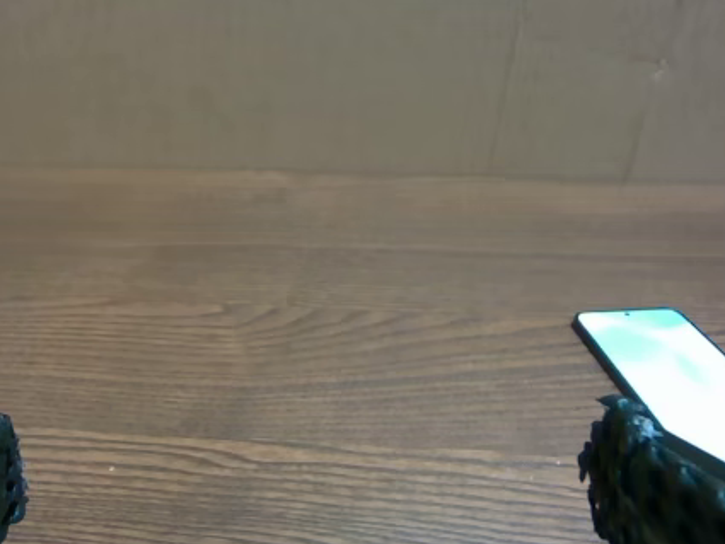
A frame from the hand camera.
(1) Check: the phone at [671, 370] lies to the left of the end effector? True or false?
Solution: false
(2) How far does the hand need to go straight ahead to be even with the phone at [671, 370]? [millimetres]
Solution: roughly 193 mm
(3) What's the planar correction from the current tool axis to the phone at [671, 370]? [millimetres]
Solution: 230 mm right; 140 mm down
